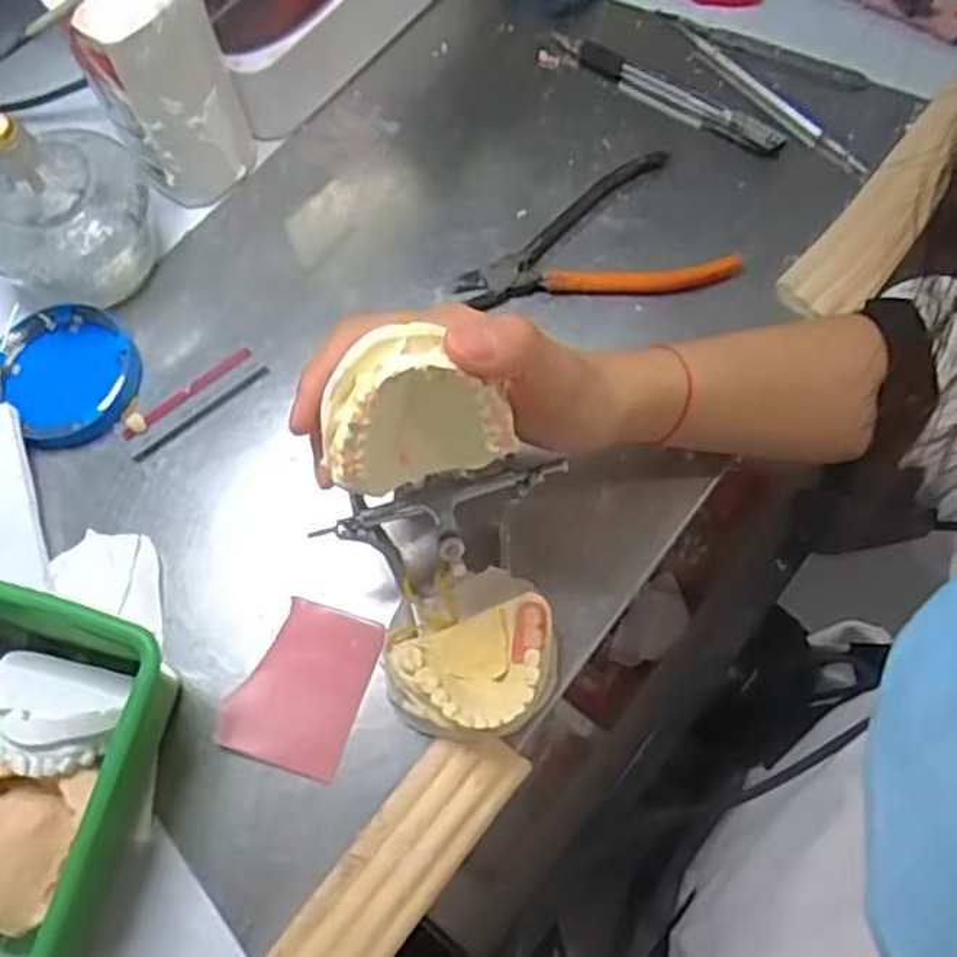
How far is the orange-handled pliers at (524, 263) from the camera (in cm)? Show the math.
Edge pixels: (463, 302), (669, 158)
Physical size across the view ≈ 14.0 cm
Size in the image = sqrt((669 - 463)^2 + (302 - 158)^2) = 251 px
Focal length ≈ 840 px
Distance from the camera = focal length * physical size / size in the image = 840 * 14.0 / 251 = 46.9 cm
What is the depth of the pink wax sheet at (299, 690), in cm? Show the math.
Edge pixels: (329, 607), (268, 765)
Physical size across the view ≈ 7.8 cm
Size in the image = sqrt((329 - 268)^2 + (765 - 607)^2) = 169 px
Distance from the camera = focal length * physical size / size in the image = 840 * 7.8 / 169 = 38.8 cm
